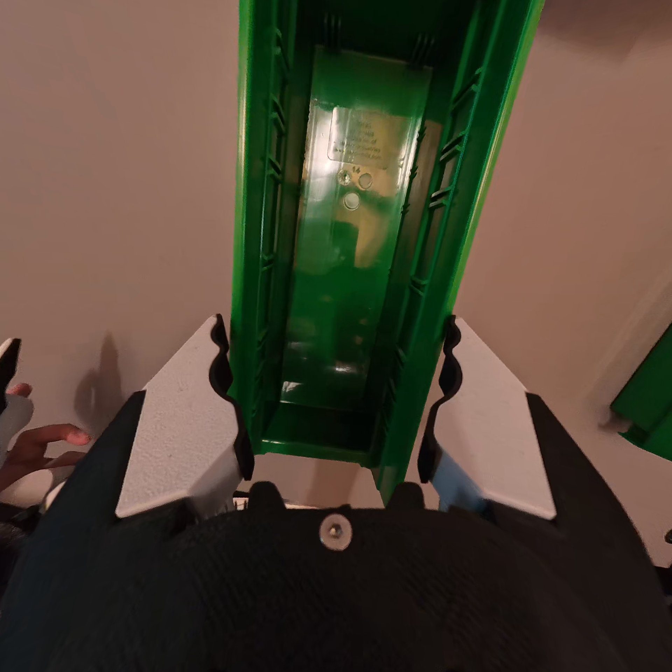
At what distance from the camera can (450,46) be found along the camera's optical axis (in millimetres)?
156

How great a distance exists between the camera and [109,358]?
30.6 centimetres

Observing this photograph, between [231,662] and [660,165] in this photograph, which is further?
[660,165]

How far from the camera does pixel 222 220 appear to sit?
262mm

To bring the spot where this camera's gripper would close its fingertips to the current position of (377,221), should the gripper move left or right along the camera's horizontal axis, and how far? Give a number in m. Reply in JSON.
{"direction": "right", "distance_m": 0.029}

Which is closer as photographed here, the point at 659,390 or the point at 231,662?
the point at 231,662

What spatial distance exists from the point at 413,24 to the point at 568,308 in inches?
10.88

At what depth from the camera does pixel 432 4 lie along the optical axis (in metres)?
0.140

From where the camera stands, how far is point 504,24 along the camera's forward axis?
0.375ft

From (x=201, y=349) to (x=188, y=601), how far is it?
74 millimetres

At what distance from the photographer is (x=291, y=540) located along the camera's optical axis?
49mm

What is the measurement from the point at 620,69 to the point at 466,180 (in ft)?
0.790

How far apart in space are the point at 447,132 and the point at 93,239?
0.312 meters

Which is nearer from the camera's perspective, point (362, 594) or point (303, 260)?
point (362, 594)

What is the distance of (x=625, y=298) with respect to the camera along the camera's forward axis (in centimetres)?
28.4

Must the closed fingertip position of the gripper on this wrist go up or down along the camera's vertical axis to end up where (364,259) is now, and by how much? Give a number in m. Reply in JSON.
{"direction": "up", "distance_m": 0.041}

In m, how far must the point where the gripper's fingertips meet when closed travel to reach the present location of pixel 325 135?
0.119

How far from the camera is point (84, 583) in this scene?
0.047 meters

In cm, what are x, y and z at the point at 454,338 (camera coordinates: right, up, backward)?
(4.7, -0.1, -11.2)

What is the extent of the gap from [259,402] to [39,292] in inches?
10.91

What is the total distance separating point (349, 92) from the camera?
0.177m

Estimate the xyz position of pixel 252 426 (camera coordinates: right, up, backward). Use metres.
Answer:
(-0.054, -0.059, -0.183)

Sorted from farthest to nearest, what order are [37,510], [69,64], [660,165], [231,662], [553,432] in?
[660,165] → [69,64] → [37,510] → [553,432] → [231,662]

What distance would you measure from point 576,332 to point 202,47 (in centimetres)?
42.9

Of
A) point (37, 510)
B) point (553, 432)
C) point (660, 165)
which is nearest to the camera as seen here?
point (553, 432)

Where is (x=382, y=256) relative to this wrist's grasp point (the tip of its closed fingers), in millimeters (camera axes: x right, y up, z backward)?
(34, 43, -50)

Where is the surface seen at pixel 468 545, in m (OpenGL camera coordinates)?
(0.023, -0.036, -0.048)
